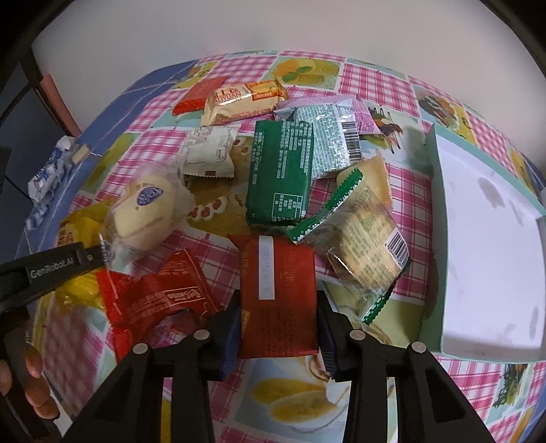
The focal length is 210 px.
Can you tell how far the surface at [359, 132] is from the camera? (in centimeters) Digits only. 17.6
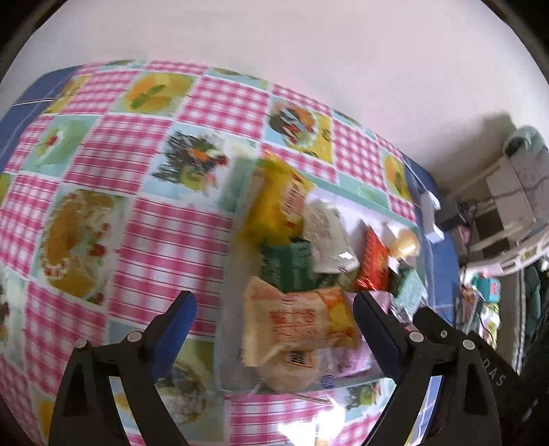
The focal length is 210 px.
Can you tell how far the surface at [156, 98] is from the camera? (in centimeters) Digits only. 22.9
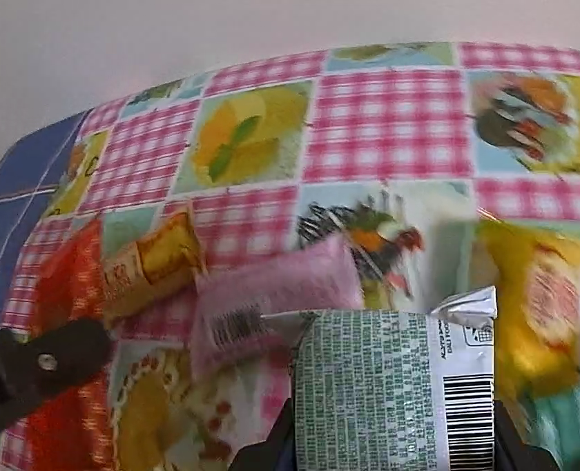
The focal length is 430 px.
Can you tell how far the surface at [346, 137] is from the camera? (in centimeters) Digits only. 32.0
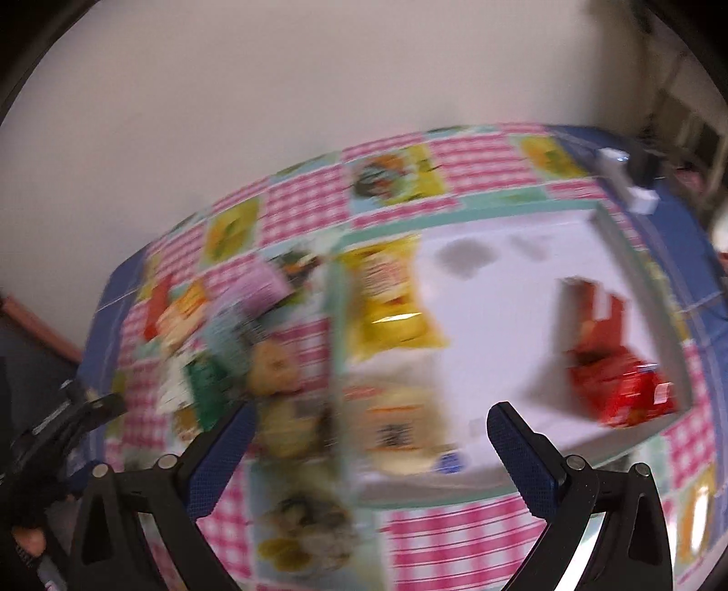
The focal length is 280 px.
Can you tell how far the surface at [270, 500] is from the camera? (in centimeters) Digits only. 18.6
